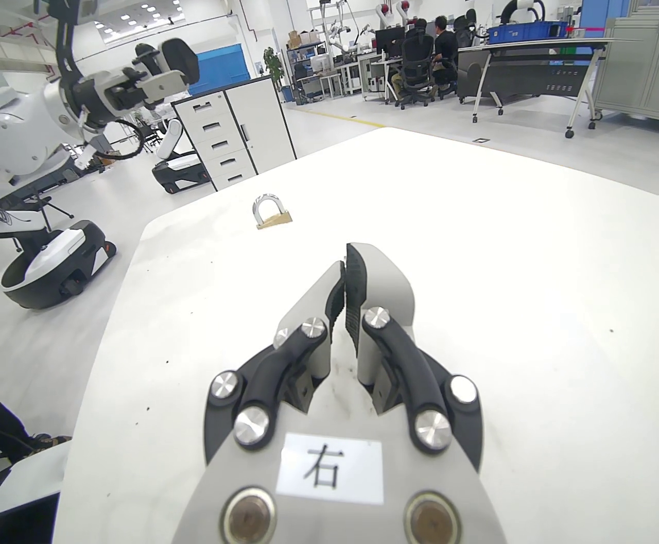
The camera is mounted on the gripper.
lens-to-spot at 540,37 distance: 196.3 centimeters
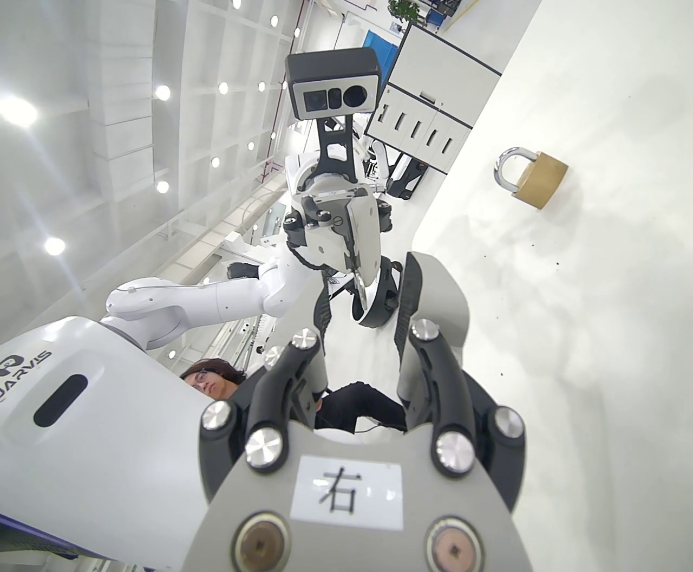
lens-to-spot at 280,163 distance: 597.3 centimeters
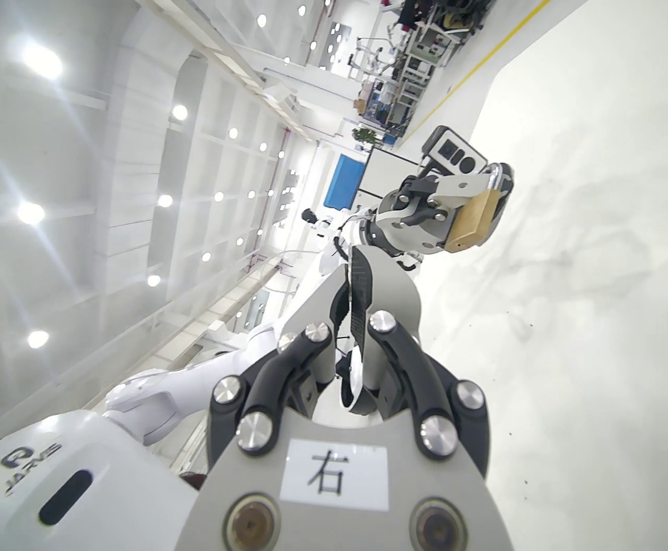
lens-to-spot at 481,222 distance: 19.3 centimeters
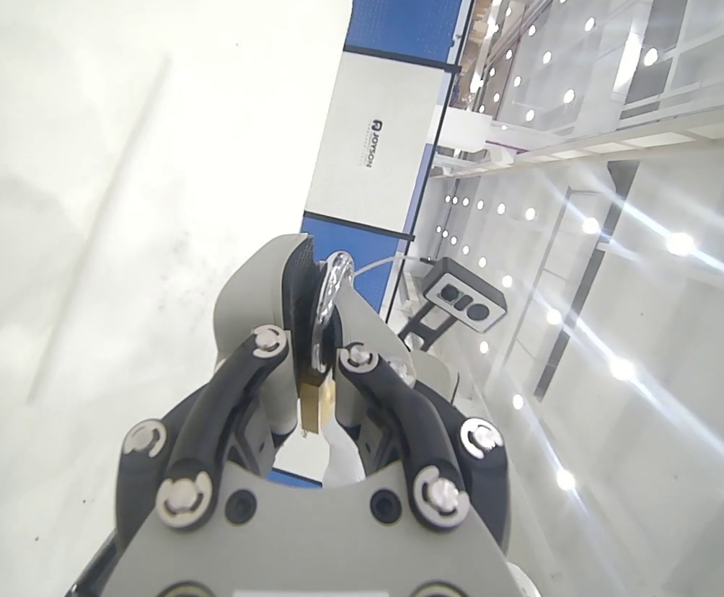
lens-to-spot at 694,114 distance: 421.7 centimeters
